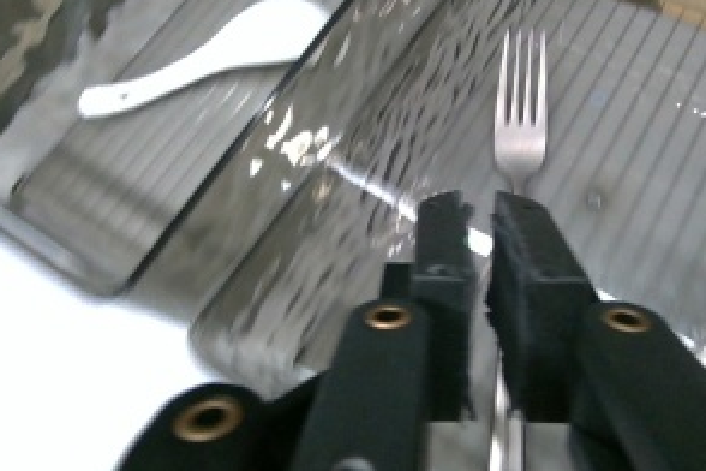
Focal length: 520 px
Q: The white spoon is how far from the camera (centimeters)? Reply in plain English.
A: Somewhere near 27.0 cm.
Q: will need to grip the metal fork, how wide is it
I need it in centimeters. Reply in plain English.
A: Around 2.3 cm, I'd say.
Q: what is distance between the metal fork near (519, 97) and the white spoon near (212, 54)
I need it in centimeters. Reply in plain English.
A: Just about 15.9 cm.
